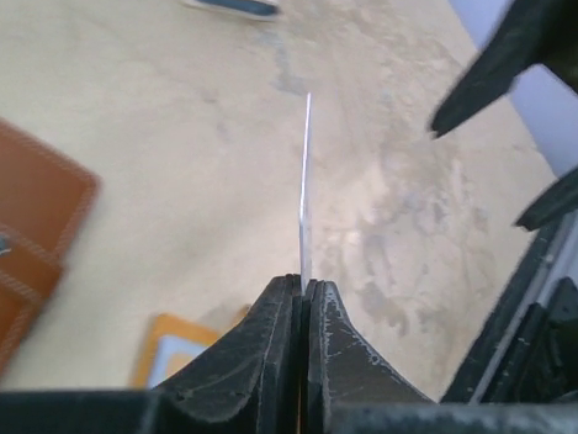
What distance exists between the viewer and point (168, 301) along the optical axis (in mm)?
273

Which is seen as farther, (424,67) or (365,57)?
(424,67)

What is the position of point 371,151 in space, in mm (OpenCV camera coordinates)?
(67, -53, 423)

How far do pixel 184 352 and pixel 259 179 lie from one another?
4.88 inches

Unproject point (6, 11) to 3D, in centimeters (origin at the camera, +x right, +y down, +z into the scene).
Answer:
(-14.2, -10.4, 27.7)

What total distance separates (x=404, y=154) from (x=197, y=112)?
0.199m

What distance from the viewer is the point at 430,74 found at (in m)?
0.532

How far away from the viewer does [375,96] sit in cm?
45.5

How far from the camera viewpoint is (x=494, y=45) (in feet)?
0.700

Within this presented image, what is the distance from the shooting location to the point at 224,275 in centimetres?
29.8

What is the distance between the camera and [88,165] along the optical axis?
27.4cm

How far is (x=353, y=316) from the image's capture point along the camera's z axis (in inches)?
13.62

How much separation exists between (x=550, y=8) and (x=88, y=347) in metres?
0.243

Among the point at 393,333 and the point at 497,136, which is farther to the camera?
the point at 497,136

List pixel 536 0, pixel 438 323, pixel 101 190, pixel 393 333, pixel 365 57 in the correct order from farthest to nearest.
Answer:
pixel 365 57, pixel 438 323, pixel 393 333, pixel 101 190, pixel 536 0

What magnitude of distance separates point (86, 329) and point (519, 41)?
22.4cm

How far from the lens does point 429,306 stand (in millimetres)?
399

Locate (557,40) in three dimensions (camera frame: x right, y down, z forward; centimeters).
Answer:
(12.1, -8.0, 22.7)

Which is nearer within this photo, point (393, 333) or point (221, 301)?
point (221, 301)

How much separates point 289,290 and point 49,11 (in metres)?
0.243

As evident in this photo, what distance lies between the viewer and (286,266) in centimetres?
32.8

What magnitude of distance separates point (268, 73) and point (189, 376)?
32.5 centimetres

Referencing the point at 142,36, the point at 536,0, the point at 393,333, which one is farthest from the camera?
the point at 393,333
